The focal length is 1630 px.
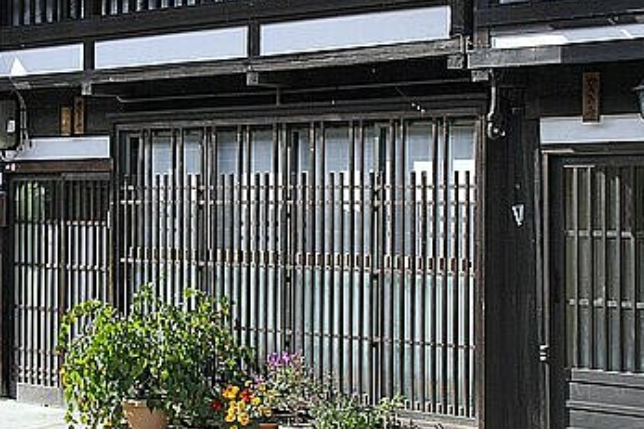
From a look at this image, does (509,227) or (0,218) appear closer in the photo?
(509,227)

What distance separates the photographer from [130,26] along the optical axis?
14914 mm

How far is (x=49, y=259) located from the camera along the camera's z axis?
16.7m

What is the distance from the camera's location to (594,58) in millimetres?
11521

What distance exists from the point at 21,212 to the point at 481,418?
626 cm

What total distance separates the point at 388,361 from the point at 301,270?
1.23 metres

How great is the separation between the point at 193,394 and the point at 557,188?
3727 mm

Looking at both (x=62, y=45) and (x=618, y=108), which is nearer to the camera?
(x=618, y=108)

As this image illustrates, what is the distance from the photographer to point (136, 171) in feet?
51.5

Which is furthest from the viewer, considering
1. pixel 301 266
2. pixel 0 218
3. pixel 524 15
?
pixel 0 218

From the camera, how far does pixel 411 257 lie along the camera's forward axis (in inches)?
532

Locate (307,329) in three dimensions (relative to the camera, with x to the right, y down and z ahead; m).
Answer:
(-0.13, 1.00, 14.27)

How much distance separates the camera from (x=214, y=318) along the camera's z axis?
1463 cm

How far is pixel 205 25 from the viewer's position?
1437 centimetres

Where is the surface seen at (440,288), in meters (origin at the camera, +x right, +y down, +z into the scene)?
(0.96, 0.60, 13.29)

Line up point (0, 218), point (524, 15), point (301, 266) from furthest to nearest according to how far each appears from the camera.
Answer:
1. point (0, 218)
2. point (301, 266)
3. point (524, 15)

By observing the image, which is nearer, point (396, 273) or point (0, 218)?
point (396, 273)

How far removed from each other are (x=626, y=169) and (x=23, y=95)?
6.87 m

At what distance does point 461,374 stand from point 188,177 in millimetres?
3569

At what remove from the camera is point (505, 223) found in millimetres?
12908

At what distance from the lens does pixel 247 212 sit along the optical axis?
581 inches

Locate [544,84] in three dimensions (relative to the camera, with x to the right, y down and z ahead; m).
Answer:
(1.70, -1.00, 12.53)

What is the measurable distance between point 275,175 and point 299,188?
31 centimetres
